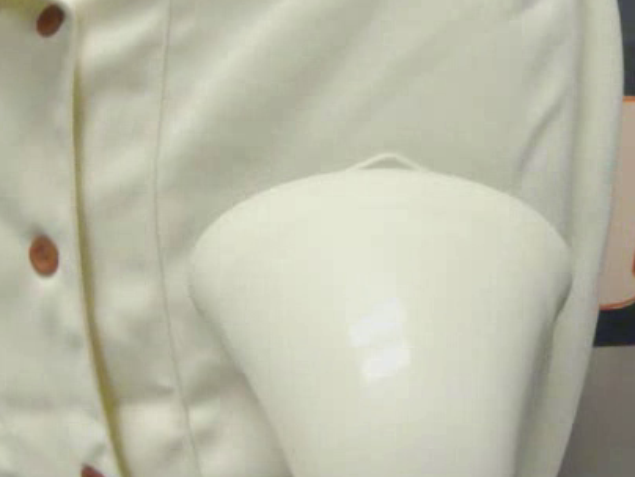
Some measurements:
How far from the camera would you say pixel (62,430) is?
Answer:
About 0.171 meters
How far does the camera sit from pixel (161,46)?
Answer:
About 0.156 meters
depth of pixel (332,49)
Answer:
About 0.155 meters
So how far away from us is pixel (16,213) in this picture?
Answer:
About 0.163 meters
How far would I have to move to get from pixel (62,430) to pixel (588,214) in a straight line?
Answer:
About 0.228 meters
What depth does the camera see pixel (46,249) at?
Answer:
About 0.164 meters
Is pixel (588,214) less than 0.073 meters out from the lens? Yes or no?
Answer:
No
